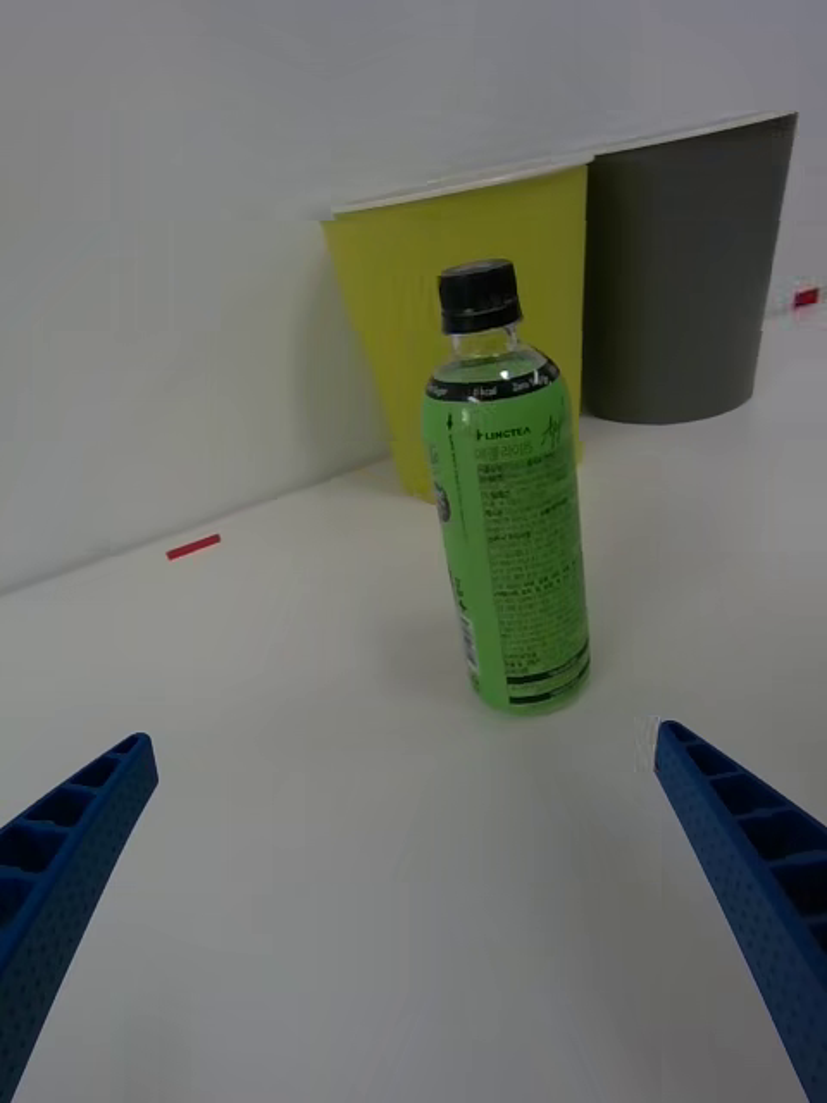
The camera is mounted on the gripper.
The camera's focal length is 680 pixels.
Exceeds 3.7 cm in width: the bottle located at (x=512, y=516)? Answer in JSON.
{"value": true}
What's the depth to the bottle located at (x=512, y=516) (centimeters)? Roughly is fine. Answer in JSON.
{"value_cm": 28}
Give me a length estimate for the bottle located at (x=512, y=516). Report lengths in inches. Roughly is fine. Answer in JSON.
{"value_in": 8}
